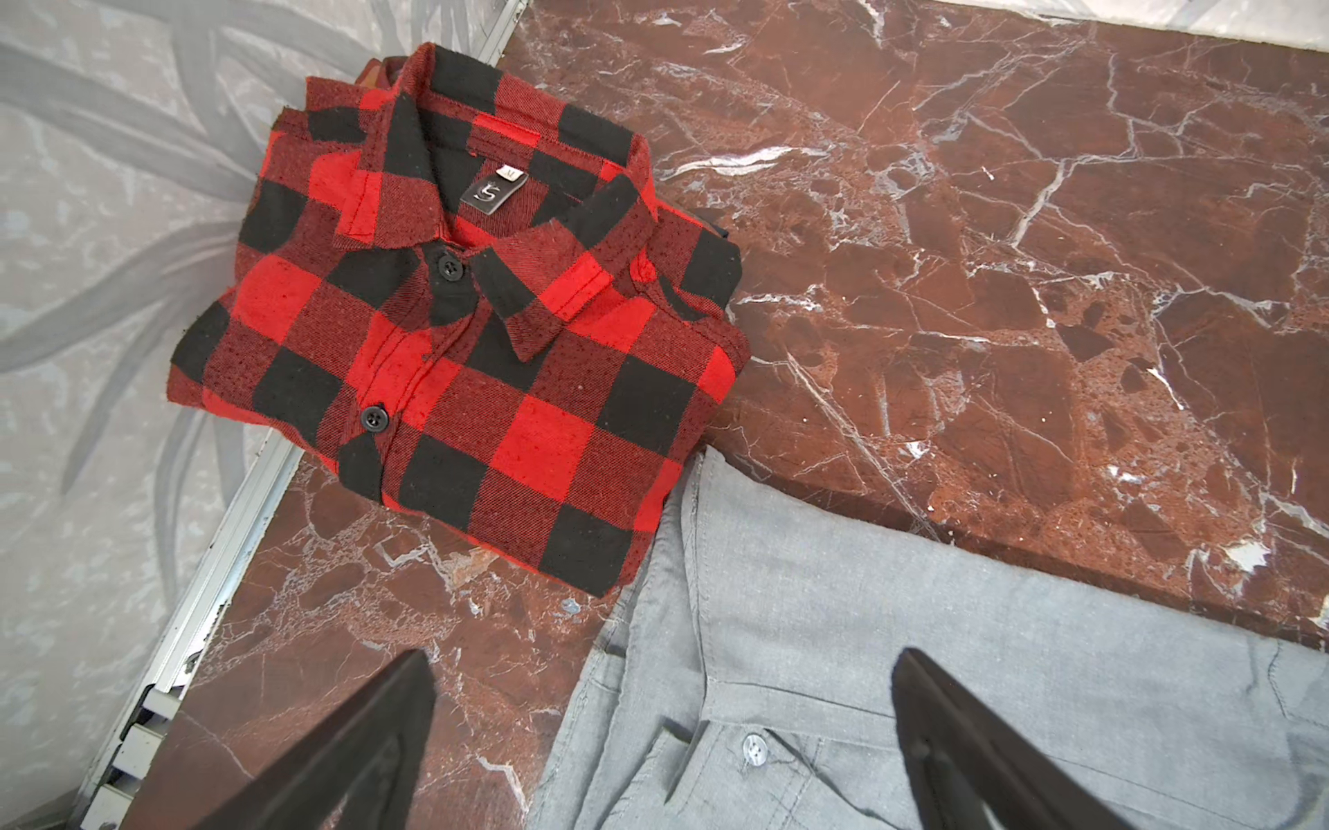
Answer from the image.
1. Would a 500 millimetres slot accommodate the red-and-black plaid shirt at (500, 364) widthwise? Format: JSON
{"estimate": true}
